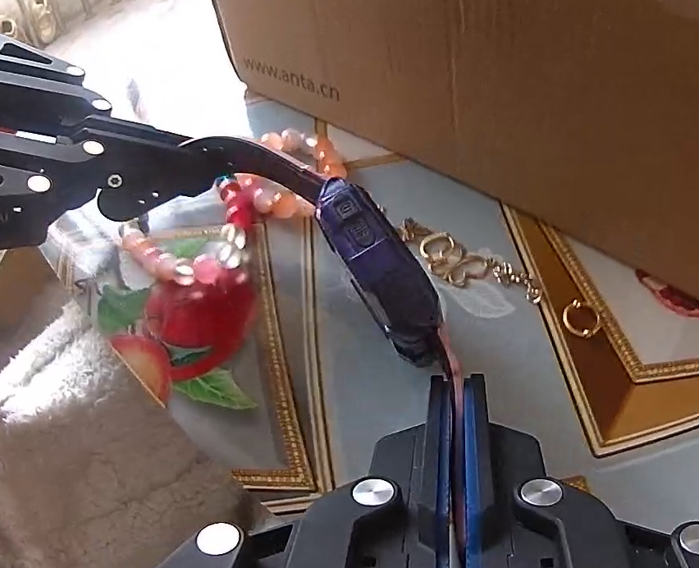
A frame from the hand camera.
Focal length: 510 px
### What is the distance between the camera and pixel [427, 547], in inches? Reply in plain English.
From the lens, pixel [427, 547] is about 2.8in away.

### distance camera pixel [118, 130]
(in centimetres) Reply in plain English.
In camera coordinates, pixel [118, 130] has a depth of 17.0cm.

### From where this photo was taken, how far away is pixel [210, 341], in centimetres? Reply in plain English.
Pixel [210, 341] is at a depth of 19.1cm.

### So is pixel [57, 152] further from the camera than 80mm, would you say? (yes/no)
yes

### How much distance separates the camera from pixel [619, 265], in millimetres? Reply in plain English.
Pixel [619, 265] has a depth from the camera of 187mm.

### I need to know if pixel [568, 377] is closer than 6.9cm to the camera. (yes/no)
no

